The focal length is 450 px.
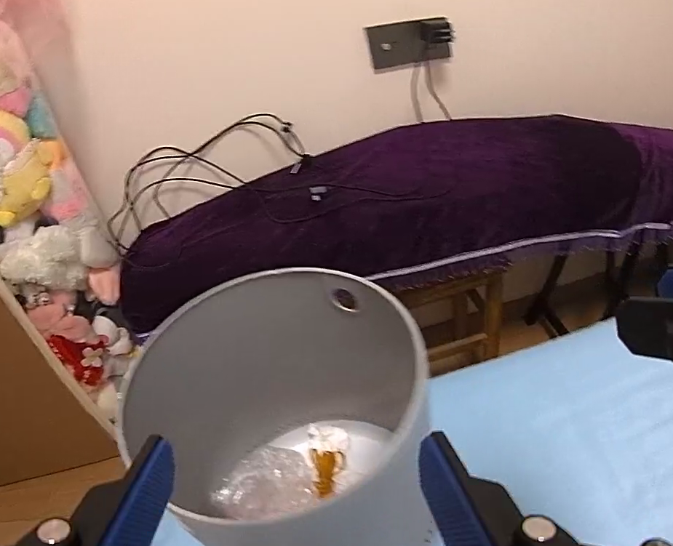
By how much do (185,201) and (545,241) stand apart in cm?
70.4

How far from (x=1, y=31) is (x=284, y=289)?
0.640 metres

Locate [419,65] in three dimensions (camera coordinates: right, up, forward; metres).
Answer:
(0.172, 0.421, 0.825)

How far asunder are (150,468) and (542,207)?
29.90 inches

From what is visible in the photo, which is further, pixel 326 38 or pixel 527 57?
pixel 527 57

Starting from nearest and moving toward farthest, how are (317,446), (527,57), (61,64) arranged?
(317,446), (61,64), (527,57)

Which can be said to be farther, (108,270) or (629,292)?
(629,292)

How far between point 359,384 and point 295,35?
64.5 cm

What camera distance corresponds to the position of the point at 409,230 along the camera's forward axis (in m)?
0.702

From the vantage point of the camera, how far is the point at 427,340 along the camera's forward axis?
1.231 metres

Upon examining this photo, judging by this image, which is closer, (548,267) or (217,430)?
(217,430)

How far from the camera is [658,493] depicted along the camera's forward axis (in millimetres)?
388

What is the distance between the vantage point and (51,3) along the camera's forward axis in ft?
1.807

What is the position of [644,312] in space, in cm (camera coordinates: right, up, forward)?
(9.2, -0.8, 10.9)

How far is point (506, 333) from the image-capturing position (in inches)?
50.33

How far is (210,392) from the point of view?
0.402 metres

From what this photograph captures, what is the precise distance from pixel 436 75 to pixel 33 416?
1.305 metres

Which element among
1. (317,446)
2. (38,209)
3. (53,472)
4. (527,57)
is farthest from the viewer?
(53,472)

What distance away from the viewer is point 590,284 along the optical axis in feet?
4.216

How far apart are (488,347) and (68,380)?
3.079 feet

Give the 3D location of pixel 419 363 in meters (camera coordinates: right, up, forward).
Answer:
(0.052, -0.055, 0.271)

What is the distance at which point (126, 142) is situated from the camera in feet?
2.584

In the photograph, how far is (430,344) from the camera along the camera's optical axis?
1.221 m
